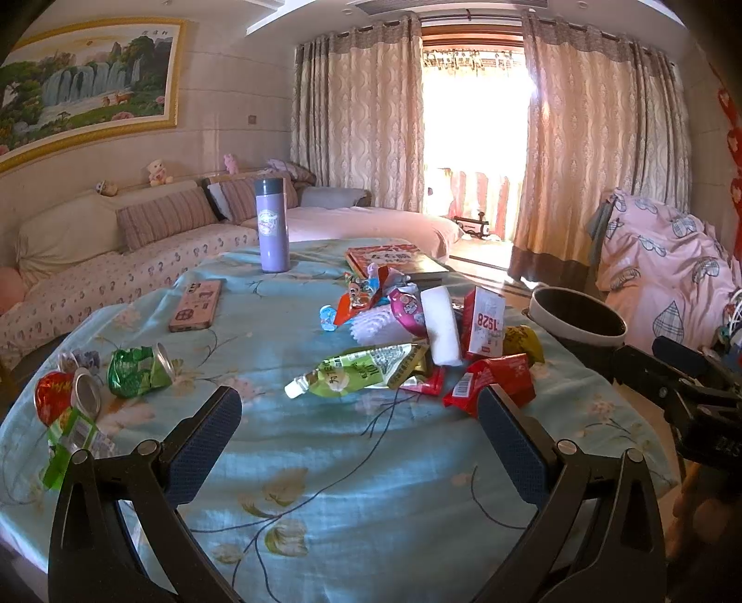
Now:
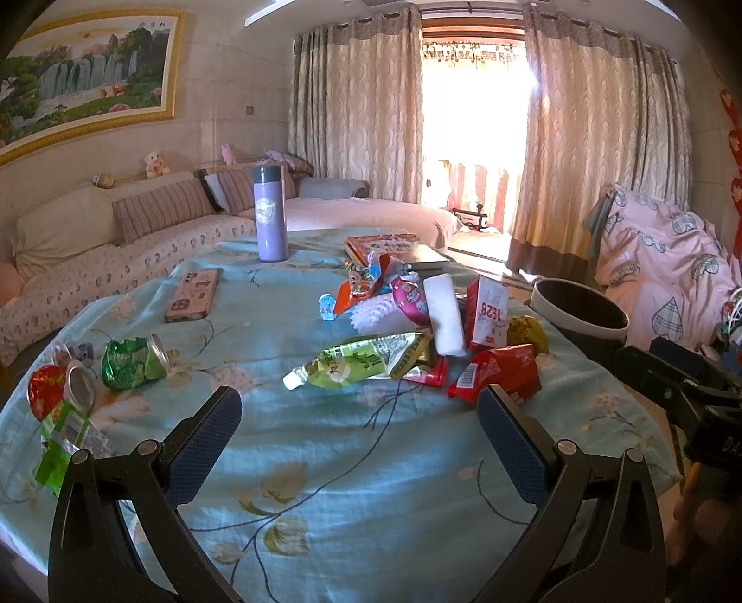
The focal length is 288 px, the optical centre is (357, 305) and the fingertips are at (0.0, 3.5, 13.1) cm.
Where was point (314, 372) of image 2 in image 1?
[314, 381]
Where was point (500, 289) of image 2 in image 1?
[496, 300]
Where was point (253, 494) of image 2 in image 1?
[255, 497]
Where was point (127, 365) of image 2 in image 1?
[133, 373]
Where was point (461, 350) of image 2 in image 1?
[457, 360]
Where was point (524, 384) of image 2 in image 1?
[518, 393]
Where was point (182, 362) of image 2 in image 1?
[186, 371]
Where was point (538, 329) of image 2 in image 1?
[534, 339]
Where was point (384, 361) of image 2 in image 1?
[382, 371]
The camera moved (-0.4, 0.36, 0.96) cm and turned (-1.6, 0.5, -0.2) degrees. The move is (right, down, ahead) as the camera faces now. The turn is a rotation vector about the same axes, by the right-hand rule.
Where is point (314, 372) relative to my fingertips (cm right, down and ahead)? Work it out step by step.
In image 1: (314, 381)
Lens distortion: small
Corrected for the turn = (314, 381) rotated by (1.6, -0.5, 0.2) degrees = (311, 372)
Disparity in x = 311 − 314 = -3 px, too small to triangulate
Estimated depth ≈ 24.8 cm
Right of the camera ≈ -3.8 cm
Down from the camera ≈ 5.9 cm
From the fingertips = (right, down, depth) − fingertips = (-3.8, 5.9, 24.8) − (0.0, 3.5, 13.1) = (-3.8, 2.4, 11.7) cm
Between the fingers? no
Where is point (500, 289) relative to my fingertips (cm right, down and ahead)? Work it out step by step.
In image 1: (496, 300)
Lens distortion: small
Corrected for the turn = (496, 300) rotated by (1.6, -0.5, 0.2) degrees = (493, 292)
Disparity in x = 493 − 500 = -7 px, too small to triangulate
Estimated depth ≈ 31.2 cm
Right of the camera ≈ 17.0 cm
Down from the camera ≈ -1.8 cm
From the fingertips = (right, down, depth) − fingertips = (17.0, -1.8, 31.2) − (0.0, 3.5, 13.1) = (17.0, -5.3, 18.1) cm
Between the fingers? no
